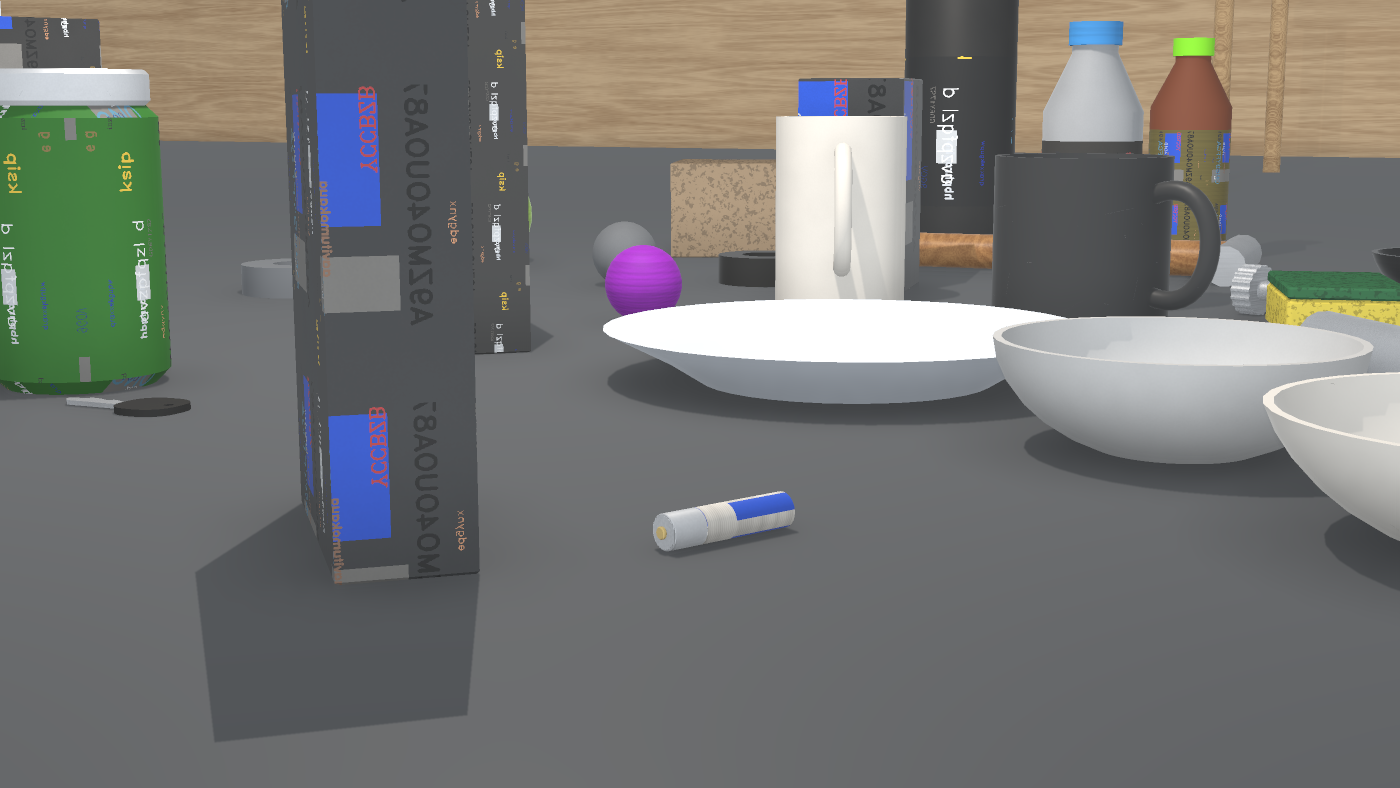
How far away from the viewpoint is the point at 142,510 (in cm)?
52.4

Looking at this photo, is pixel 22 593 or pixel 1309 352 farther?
pixel 1309 352

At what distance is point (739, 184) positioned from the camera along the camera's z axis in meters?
1.355

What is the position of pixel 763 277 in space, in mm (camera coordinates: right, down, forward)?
(42, -77, 1147)

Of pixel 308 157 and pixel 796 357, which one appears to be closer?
pixel 308 157

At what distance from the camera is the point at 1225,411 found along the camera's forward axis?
55.3 cm

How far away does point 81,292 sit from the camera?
2.366 feet

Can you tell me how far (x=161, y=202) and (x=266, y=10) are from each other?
4.680 m

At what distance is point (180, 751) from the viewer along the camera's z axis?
0.330 meters

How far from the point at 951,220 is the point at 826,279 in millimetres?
367

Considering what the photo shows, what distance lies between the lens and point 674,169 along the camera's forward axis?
4.453ft

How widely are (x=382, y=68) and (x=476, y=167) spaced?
407mm

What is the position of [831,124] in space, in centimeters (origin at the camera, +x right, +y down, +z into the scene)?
(7.6, -15.5, 100.2)

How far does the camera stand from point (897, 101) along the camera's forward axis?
3.538 feet

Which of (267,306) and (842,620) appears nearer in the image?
(842,620)

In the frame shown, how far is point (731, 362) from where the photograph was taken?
0.681 m

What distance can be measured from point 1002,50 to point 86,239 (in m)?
0.817
